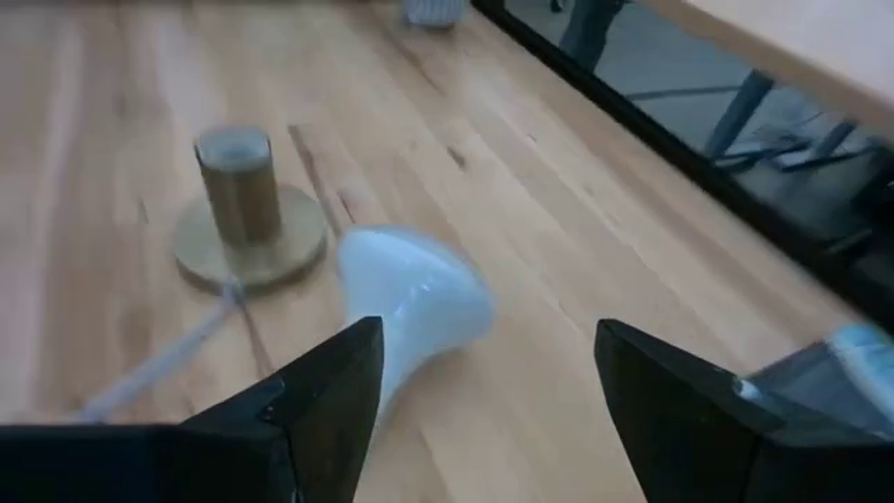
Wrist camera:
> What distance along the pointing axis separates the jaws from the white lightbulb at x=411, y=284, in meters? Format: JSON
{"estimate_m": 0.101}
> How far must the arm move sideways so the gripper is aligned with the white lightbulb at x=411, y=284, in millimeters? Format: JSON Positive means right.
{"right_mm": -29}
